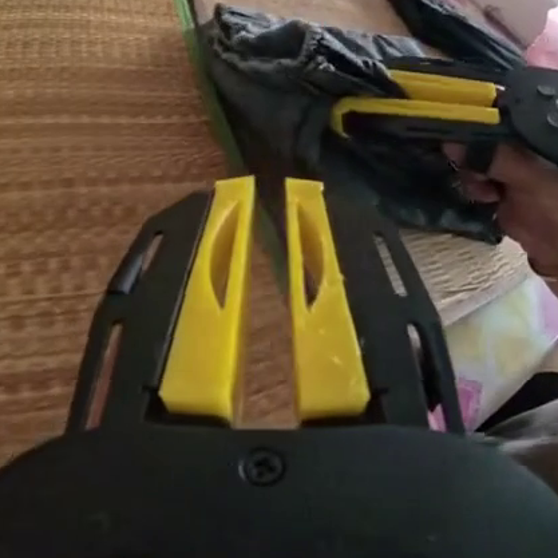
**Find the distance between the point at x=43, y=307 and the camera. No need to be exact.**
Looks like 13 inches.

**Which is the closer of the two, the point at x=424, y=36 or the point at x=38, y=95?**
The point at x=38, y=95 is the nearer one.

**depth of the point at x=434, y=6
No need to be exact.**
Approximately 41 inches.

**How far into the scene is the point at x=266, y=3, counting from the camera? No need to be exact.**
Roughly 29 inches from the viewpoint.

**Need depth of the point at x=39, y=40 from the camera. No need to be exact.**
Its depth is about 17 inches.

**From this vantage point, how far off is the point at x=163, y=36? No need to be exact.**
That's 21 inches.

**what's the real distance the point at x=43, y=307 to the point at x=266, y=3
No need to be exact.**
Straight line: 33 inches.

